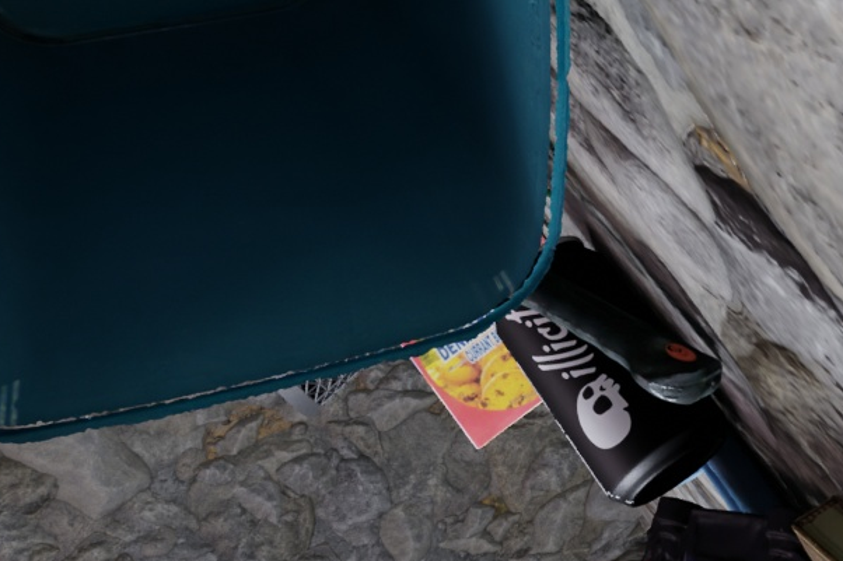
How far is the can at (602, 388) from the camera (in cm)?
74.7
